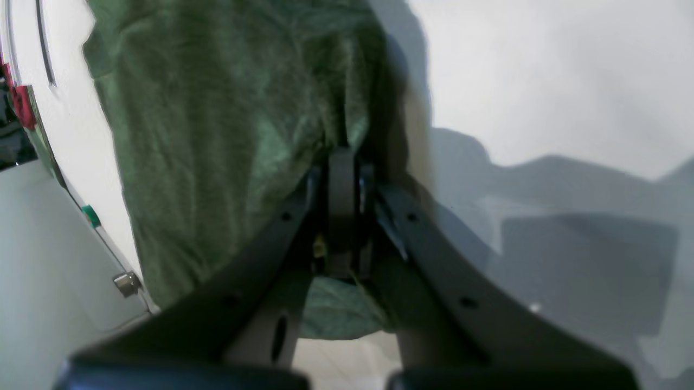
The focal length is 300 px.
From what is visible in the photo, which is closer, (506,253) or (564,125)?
(564,125)

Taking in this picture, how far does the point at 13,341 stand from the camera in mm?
620

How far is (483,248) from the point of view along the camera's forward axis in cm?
10.9

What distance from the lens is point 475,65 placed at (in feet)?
0.29

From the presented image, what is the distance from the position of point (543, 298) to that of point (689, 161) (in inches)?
2.26

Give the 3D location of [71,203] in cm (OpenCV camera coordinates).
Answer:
(-77.4, 2.2, 82.3)

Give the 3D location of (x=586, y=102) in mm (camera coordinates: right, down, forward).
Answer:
(61, -24, 75)

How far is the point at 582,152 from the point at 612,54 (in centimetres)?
2.4

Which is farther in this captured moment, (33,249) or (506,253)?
(33,249)

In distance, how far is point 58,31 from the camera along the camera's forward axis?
0.34 m

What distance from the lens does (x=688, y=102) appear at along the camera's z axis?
0.06 m

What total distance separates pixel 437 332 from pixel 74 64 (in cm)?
48.0

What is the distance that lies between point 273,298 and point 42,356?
90.5cm

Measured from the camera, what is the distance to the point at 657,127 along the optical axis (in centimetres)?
6.9

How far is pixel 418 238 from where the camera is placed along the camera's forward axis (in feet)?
0.25

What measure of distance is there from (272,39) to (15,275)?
0.98 meters

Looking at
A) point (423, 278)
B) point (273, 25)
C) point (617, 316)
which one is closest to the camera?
point (423, 278)

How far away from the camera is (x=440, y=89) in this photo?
9.6cm

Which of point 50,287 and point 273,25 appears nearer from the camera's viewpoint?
point 273,25

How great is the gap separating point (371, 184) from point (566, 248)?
0.06 m

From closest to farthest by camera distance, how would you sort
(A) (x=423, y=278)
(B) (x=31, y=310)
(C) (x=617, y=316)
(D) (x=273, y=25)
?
(A) (x=423, y=278), (C) (x=617, y=316), (D) (x=273, y=25), (B) (x=31, y=310)

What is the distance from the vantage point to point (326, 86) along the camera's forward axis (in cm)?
10.8

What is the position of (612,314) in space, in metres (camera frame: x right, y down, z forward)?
(0.082, 0.037, 0.091)
